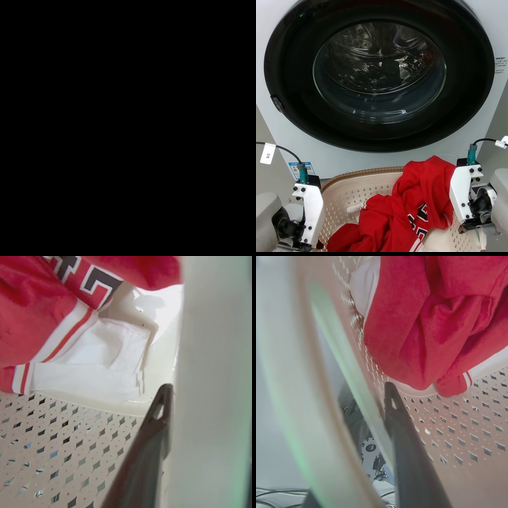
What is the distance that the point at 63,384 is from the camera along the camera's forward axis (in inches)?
10.98

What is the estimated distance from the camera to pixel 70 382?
272 millimetres

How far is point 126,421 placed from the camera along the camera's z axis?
0.27 m

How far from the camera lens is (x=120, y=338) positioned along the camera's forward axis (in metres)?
0.21

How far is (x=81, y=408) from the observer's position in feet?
0.94

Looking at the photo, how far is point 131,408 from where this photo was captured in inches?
10.60
